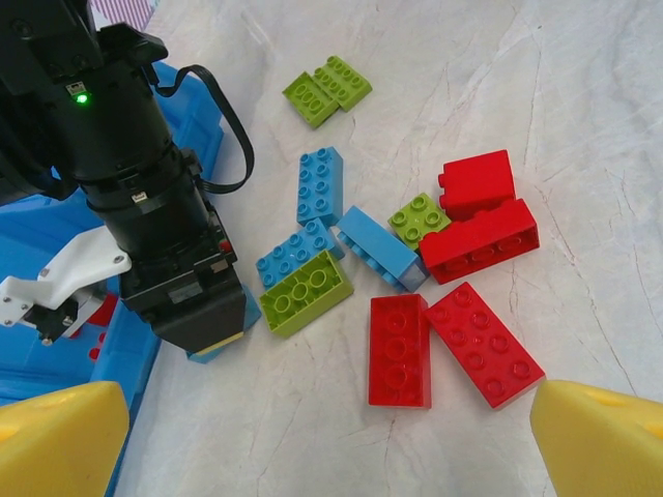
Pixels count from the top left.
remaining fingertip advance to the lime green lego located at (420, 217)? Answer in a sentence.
Projected onto the approach axis, the distance from the fingertips to the lime green lego located at (420, 217) comes to 18.1 centimetres.
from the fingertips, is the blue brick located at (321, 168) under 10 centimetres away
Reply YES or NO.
NO
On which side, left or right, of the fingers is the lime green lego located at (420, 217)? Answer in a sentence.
The side of the gripper that the lime green lego located at (420, 217) is on is the right.
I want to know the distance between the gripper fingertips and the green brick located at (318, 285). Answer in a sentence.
The gap from the gripper tips to the green brick located at (318, 285) is around 20.0 centimetres.
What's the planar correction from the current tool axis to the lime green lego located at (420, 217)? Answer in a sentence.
The gripper should go 6.2 centimetres to the right and 2.6 centimetres down.
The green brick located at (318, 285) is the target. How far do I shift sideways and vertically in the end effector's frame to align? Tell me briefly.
It's 0.5 centimetres to the left and 7.9 centimetres down.
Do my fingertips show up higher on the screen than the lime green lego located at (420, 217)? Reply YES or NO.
NO.
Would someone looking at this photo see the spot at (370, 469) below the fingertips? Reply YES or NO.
YES.
